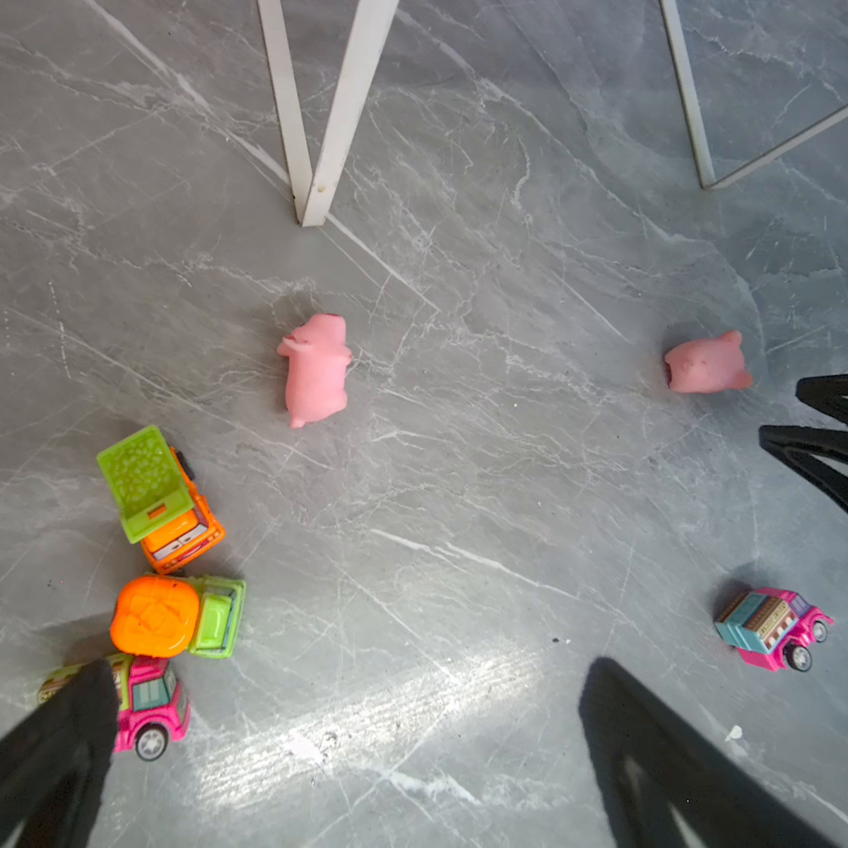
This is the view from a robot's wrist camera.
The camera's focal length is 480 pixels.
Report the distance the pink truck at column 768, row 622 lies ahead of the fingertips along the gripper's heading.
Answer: 5 in
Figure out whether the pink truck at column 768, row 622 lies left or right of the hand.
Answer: Right
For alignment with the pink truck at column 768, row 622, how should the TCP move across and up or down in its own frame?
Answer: Right: 9 in / down: 5 in
